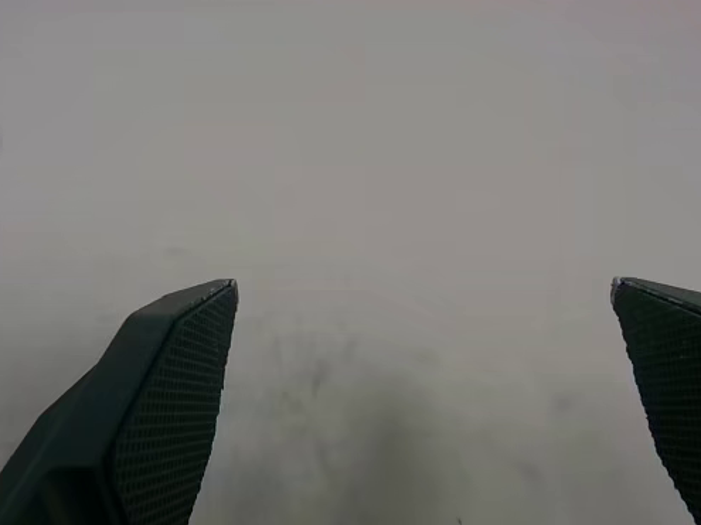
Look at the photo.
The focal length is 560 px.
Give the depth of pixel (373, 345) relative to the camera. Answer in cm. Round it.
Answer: ~17 centimeters
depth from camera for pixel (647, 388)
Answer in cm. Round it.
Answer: ~9 centimeters
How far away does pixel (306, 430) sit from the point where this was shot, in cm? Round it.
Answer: ~15 centimeters
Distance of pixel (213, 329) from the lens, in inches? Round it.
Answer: ~4 inches
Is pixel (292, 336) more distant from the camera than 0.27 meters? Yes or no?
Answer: No
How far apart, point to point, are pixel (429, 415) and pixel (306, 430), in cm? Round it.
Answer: ~3 centimeters
